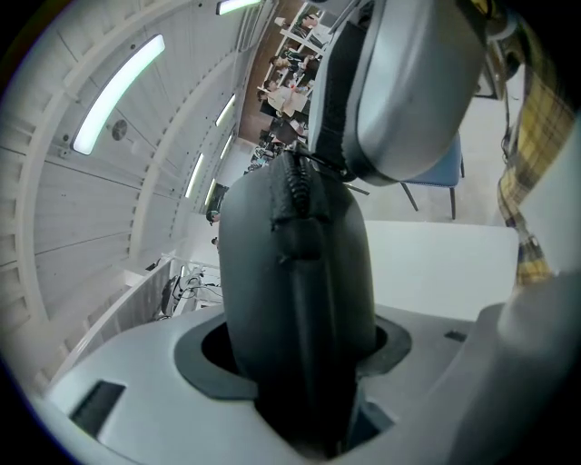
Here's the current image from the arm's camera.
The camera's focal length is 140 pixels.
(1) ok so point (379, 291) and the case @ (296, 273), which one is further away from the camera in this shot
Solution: Point (379, 291).
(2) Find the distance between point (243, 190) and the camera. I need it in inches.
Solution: 2.5 in.
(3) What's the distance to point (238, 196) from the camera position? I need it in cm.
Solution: 6.2 cm.
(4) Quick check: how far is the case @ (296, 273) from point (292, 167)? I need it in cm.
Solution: 5.0 cm.
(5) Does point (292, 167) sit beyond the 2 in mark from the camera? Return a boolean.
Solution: True
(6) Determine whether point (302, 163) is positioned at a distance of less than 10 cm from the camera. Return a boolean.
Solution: True
